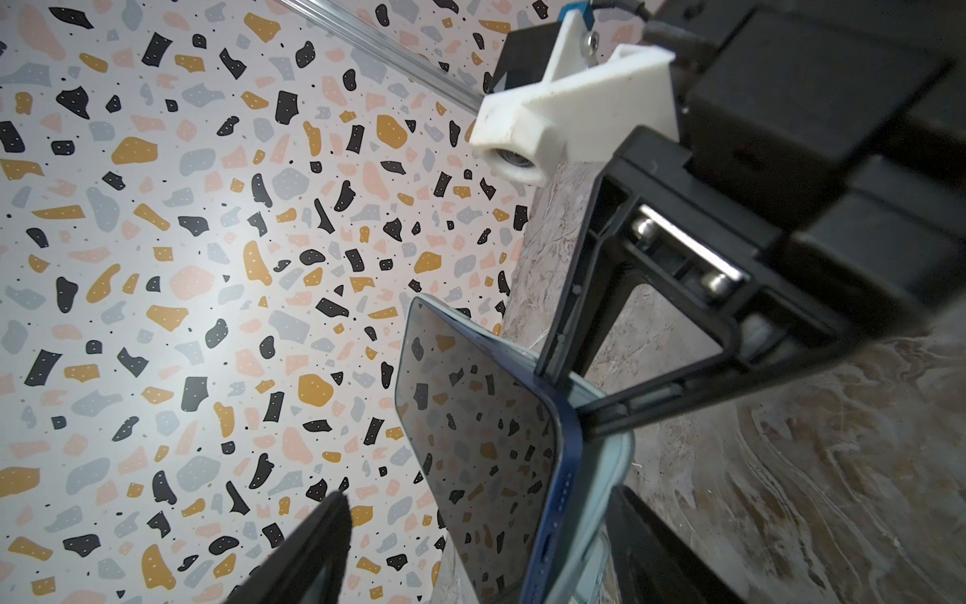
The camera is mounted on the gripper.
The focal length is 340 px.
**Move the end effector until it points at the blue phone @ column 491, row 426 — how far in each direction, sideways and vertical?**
0.5 cm to the right and 0.1 cm up, then it's aligned.

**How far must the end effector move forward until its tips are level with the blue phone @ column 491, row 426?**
Looks like 2.8 cm.

